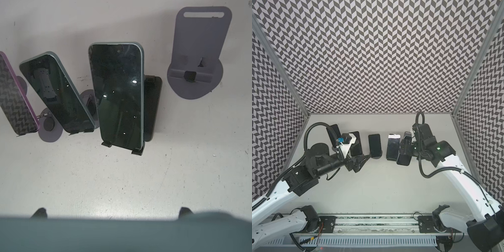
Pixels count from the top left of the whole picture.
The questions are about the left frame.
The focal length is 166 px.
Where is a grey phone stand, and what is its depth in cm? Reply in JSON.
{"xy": [201, 44], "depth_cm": 20.9}
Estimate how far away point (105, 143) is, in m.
0.28
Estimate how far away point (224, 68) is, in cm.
26.6
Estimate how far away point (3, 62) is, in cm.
29.1
